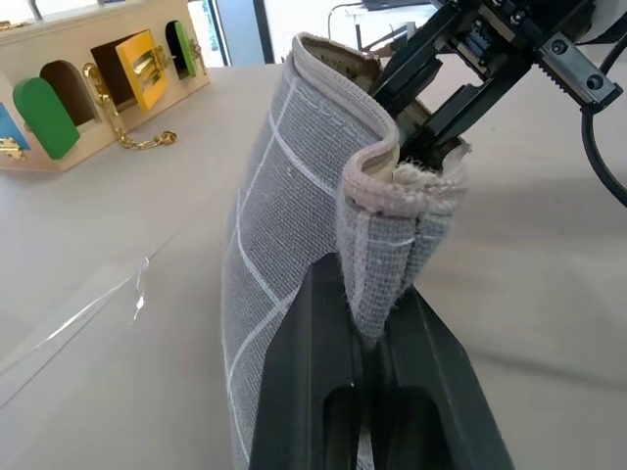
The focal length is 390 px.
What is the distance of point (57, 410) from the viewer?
0.178m

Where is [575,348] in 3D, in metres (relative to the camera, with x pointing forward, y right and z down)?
(0.159, 0.110, 0.046)

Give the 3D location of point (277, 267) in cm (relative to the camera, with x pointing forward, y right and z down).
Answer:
(11.4, -1.0, 0.9)

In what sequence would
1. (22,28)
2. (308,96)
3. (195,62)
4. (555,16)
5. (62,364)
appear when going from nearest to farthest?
(308,96), (555,16), (62,364), (22,28), (195,62)

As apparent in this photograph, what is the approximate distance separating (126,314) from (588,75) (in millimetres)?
248

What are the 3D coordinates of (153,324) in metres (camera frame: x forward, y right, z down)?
(0.212, -0.087, 0.048)

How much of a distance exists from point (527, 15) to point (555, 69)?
0.077ft

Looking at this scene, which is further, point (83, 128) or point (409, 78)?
point (83, 128)

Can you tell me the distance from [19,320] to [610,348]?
0.311 meters

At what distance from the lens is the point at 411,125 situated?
0.170 m

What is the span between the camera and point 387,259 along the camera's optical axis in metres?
0.061

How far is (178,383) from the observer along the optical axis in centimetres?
17.8

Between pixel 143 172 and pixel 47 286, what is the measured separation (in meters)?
0.158

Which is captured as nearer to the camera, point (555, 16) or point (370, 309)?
point (370, 309)

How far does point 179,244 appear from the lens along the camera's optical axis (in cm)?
27.2

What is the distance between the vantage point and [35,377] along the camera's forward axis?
0.197 metres

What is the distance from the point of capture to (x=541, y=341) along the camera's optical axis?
16.4 centimetres

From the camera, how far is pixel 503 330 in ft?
0.561

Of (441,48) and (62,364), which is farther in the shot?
(62,364)

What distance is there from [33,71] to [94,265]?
0.242 meters

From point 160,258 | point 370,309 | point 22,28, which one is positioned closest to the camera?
point 370,309

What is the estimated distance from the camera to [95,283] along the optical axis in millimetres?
251

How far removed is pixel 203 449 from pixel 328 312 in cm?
11.8
